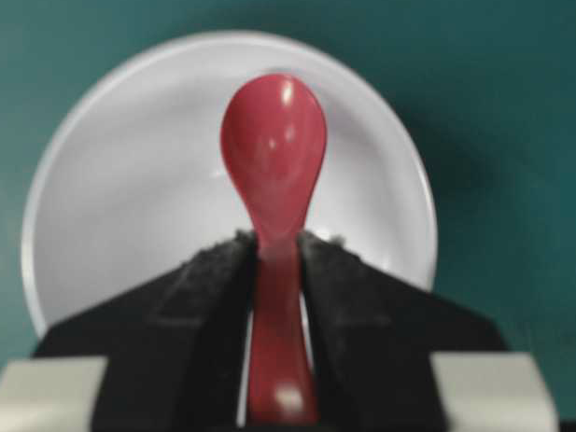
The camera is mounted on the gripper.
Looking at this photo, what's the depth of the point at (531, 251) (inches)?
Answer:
10.6 inches.
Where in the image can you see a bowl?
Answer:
(105, 198)
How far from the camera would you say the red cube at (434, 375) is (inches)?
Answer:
I don't see a red cube.
